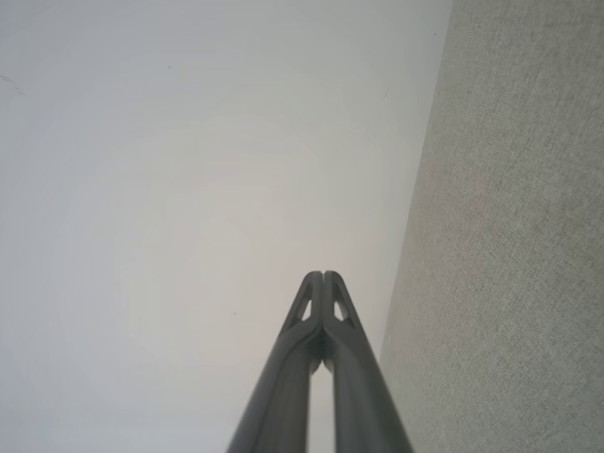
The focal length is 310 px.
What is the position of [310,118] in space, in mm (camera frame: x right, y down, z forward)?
(15, -184, 532)

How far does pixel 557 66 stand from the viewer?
0.148m

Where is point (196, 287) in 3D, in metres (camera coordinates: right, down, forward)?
(-0.238, 0.138, 0.727)

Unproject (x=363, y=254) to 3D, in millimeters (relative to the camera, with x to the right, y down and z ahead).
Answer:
(137, 62, 682)

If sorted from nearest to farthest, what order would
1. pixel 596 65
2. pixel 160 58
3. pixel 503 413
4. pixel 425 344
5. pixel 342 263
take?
pixel 596 65
pixel 503 413
pixel 425 344
pixel 160 58
pixel 342 263

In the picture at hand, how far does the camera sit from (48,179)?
0.594m

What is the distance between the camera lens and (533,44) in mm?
165

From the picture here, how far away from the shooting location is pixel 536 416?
0.536 ft

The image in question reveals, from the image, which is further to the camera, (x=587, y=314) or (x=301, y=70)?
(x=301, y=70)

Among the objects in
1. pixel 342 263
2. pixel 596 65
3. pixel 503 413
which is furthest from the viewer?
pixel 342 263

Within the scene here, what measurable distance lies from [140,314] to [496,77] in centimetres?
82.5

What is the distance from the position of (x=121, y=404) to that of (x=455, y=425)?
39.82 inches

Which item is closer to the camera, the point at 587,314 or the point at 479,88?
the point at 587,314

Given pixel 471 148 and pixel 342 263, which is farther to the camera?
pixel 342 263

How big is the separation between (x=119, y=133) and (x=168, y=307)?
1.345ft

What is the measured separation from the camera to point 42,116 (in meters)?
0.536

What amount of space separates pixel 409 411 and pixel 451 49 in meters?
0.397

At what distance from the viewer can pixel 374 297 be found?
750 mm

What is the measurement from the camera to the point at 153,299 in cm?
74.2

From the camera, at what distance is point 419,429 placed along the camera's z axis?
1.094 feet

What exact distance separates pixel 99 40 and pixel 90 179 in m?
0.243

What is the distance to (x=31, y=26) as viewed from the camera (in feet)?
1.526

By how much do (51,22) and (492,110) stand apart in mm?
606
